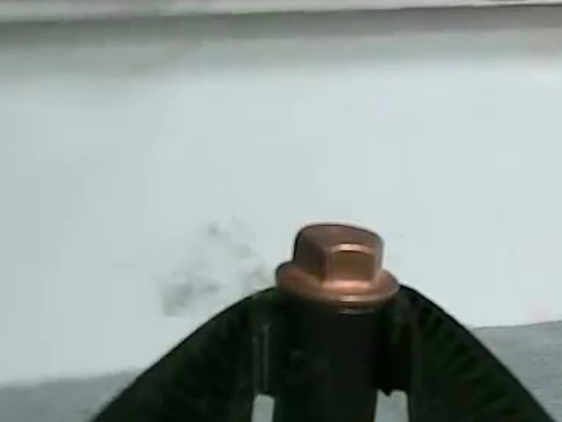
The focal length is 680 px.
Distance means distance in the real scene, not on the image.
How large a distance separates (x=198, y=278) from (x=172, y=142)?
0.094 m

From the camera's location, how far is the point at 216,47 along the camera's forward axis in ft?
1.421

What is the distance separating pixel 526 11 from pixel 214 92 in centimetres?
21.4

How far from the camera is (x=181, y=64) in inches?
17.12

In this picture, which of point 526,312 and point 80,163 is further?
point 526,312

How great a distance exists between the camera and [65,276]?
1.540ft

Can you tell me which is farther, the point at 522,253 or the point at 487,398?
the point at 522,253

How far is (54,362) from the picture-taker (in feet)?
1.587

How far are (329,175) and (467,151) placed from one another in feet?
0.324

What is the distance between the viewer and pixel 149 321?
48.0cm

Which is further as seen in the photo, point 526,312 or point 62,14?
point 526,312

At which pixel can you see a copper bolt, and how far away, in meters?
(336, 262), 0.113 meters

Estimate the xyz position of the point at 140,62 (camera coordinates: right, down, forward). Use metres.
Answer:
(-0.086, -0.093, 0.434)

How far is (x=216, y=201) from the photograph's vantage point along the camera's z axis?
461mm

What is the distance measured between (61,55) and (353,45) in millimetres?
180

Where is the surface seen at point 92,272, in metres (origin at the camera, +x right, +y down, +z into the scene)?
(-0.122, 0.039, 0.469)

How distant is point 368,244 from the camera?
0.114m

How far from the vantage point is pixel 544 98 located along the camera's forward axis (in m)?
0.453

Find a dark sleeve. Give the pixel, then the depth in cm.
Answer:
(324, 415), 11.6 cm
